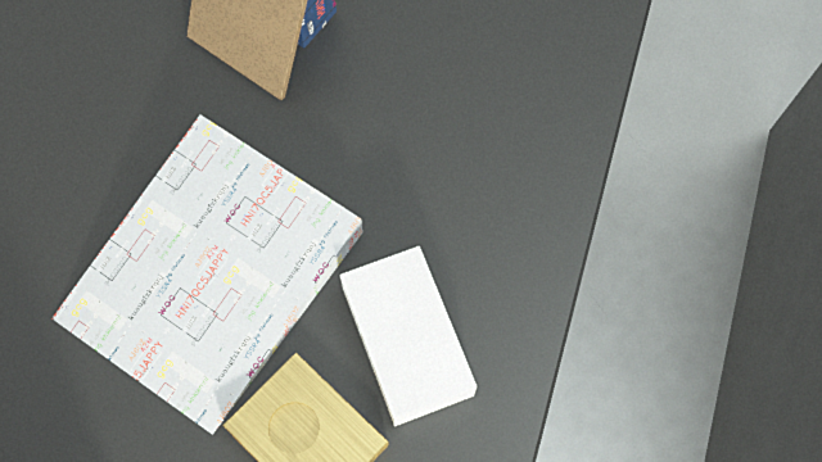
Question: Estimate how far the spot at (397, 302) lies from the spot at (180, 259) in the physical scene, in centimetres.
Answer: 12.0

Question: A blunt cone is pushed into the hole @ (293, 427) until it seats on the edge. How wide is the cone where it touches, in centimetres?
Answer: 2.6

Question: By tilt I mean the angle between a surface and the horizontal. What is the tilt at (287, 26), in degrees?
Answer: 64

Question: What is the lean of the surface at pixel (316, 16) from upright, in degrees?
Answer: 0

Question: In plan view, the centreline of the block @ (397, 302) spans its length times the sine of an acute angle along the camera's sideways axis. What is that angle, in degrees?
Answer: 21

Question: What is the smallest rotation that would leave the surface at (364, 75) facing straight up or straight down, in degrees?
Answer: 0

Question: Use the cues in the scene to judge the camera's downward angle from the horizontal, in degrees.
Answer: 70

